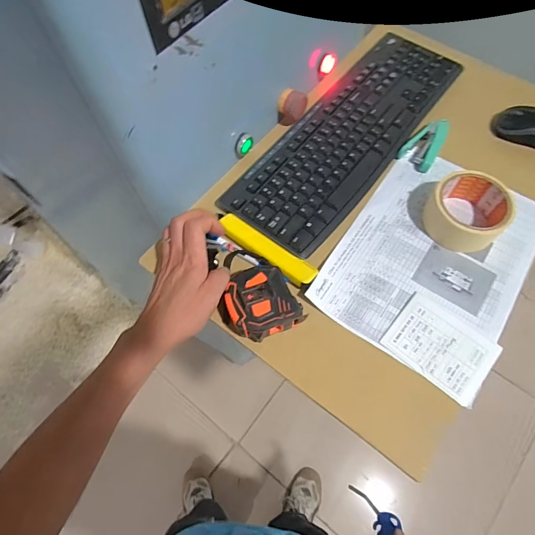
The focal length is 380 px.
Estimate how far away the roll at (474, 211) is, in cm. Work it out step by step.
Edges: (422, 211), (515, 211)
True span ≈ 11.6 cm
Span in the image = 515 - 422 = 93 px
Depth = focal length × true span / span in the image = 380 × 11.6 / 93 = 47.4 cm
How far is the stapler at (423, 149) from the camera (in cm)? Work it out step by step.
Edges: (445, 120), (415, 170)
True span ≈ 8.3 cm
Span in the image = √((445 - 415)² + (170 - 120)²) = 58 px
Depth = focal length × true span / span in the image = 380 × 8.3 / 58 = 54.4 cm
